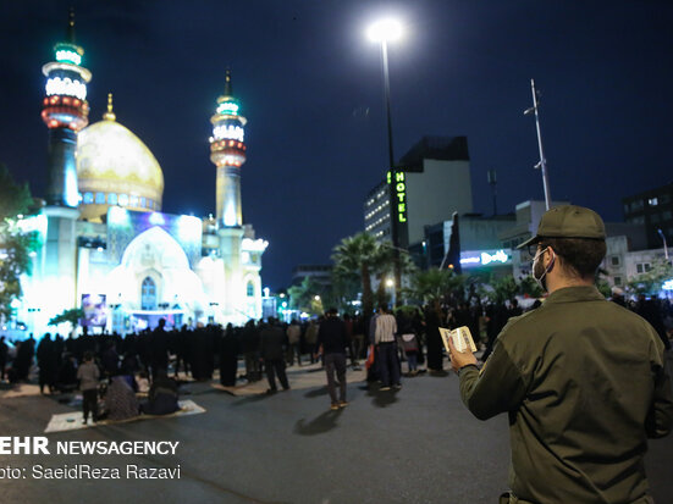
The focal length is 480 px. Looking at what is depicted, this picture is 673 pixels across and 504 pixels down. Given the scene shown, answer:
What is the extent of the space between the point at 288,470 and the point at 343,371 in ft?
13.0

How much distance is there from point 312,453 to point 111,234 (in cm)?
3965

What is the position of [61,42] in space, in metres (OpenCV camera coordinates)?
(-23.77, -18.15, 41.36)

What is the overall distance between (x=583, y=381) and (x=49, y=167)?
4455 centimetres

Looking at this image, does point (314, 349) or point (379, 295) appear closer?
point (314, 349)

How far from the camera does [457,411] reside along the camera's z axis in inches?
303

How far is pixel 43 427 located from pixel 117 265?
34.1 meters

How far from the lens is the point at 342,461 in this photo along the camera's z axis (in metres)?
5.38

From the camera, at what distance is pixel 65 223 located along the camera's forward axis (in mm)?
37649

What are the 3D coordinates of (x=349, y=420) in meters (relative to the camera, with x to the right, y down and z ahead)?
(0.21, 2.65, 7.61)

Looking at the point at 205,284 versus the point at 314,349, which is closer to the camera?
the point at 314,349

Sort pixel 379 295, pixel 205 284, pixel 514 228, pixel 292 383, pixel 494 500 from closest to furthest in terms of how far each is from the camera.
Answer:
pixel 494 500
pixel 292 383
pixel 379 295
pixel 205 284
pixel 514 228

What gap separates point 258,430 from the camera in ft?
24.0

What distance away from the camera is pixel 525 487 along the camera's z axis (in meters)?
1.70

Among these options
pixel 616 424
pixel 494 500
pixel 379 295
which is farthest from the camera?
pixel 379 295

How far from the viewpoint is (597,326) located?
1659mm

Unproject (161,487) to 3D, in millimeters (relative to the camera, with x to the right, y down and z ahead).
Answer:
(-1787, 2411, 4908)

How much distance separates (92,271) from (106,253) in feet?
6.37

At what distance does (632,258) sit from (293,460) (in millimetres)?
51614

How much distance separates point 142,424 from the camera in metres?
8.45

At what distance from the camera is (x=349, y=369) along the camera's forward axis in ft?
51.7

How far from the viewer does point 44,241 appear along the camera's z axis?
120 ft

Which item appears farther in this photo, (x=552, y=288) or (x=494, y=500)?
(x=494, y=500)
